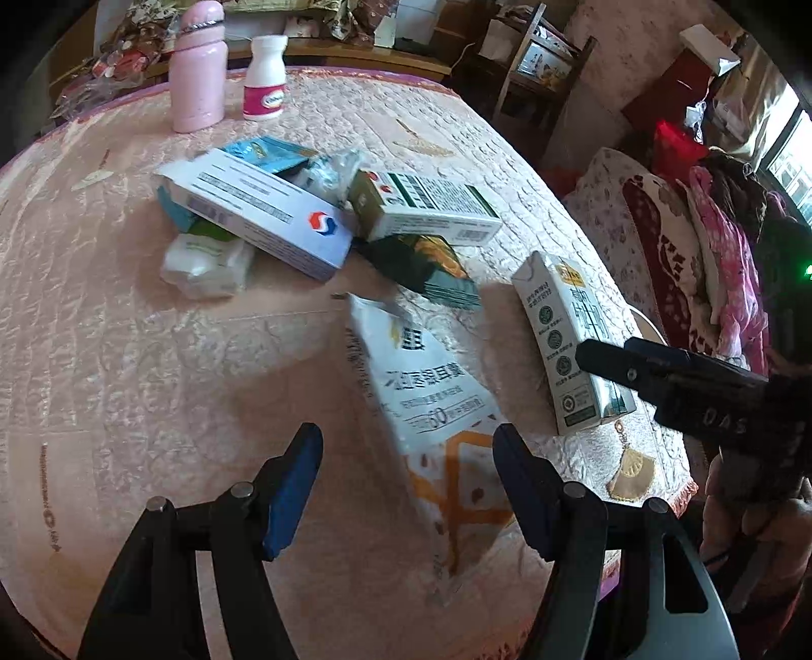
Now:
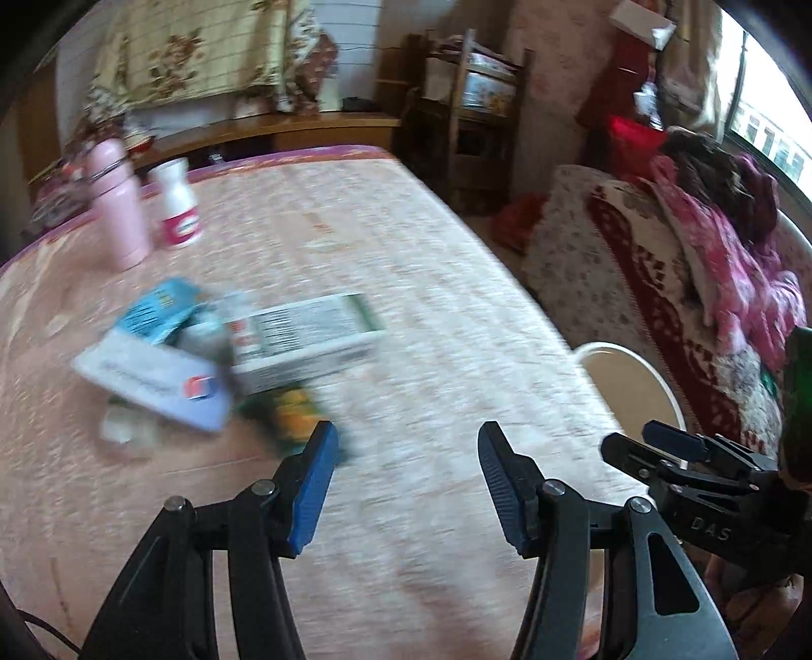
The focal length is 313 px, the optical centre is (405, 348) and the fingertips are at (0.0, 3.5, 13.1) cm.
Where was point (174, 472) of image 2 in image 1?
[258, 317]
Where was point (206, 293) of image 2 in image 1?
[311, 150]
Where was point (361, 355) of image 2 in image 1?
[478, 236]
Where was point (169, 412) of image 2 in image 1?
[285, 240]
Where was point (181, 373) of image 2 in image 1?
[302, 205]
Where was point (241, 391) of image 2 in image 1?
[368, 234]
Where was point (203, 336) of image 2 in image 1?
[319, 180]
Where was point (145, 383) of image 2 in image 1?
[258, 205]
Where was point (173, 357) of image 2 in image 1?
[291, 188]
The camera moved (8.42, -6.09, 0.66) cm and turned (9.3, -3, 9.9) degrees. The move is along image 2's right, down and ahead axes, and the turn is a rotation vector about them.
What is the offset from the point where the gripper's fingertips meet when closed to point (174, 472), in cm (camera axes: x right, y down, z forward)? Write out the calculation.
In image 1: (258, 317)
Lens distortion: too large to triangulate
Estimated depth ≈ 15.1 cm
Right of the camera ≈ -15.2 cm
Down from the camera ≈ 8.2 cm
Offset = (right, down, depth) - fingertips = (-15.2, 8.2, 15.1) - (0.0, 3.5, 13.1) = (-15.2, 4.7, 2.0) cm
Between the fingers? no
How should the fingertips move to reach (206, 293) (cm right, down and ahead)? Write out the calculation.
In image 1: (311, 150)
Lens distortion: too large to triangulate
Estimated depth ≈ 22.6 cm
Right of the camera ≈ -17.1 cm
Down from the camera ≈ -4.8 cm
Offset = (right, down, depth) - fingertips = (-17.1, -4.8, 22.6) - (0.0, 3.5, 13.1) = (-17.1, -8.3, 9.5) cm
Between the fingers? no
